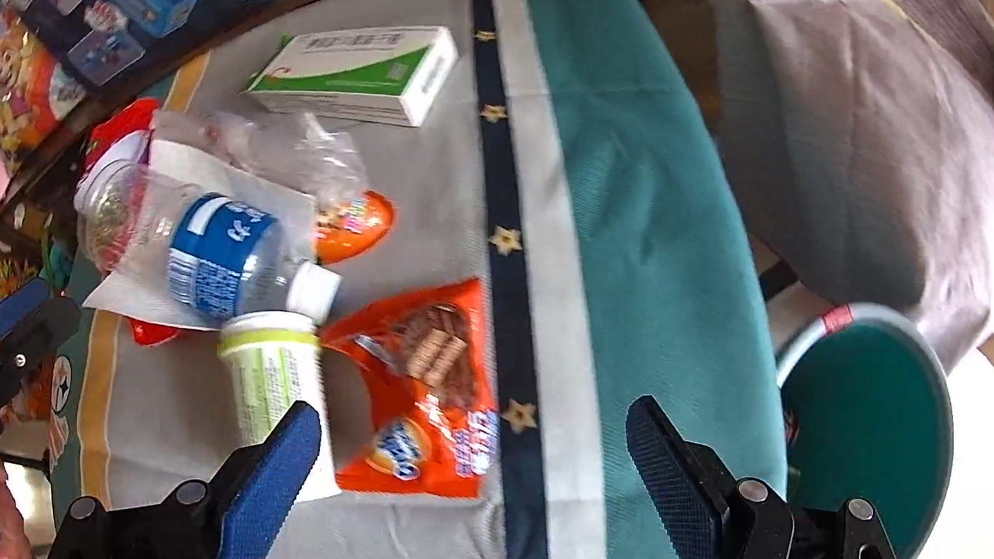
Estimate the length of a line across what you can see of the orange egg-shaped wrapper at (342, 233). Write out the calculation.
Real span ≈ 5.0 cm
Opposite edges: (315, 247), (393, 208)
Span in pixels = √((393 − 315)² + (247 − 208)²) = 87 px
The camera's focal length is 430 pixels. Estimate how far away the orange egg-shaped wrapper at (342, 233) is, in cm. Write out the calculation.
Distance = focal length × real span / span in pixels = 430 × 5.0 / 87 = 24.7 cm
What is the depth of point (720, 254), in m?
0.196
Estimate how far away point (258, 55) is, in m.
0.343
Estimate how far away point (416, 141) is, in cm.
25.8
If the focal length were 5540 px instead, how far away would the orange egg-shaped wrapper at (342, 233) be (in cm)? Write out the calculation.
Distance = focal length × real span / span in pixels = 5540 × 5.0 / 87 = 318.4 cm
